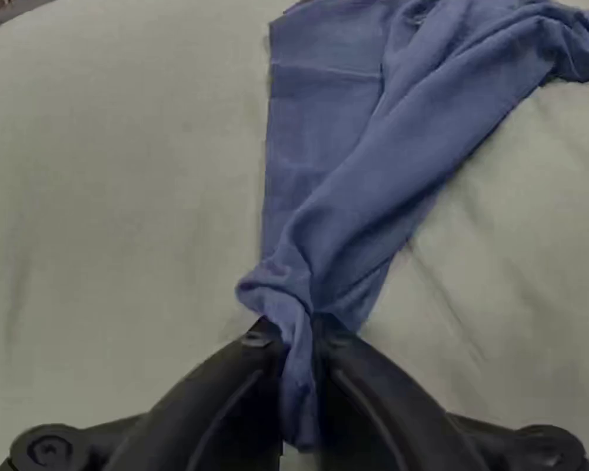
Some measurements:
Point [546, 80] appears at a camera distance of 0.196m.
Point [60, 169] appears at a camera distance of 0.191m.
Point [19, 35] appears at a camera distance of 0.448m.
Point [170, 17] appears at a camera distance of 0.330m.
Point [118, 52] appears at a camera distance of 0.287m.
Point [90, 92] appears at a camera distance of 0.245m.
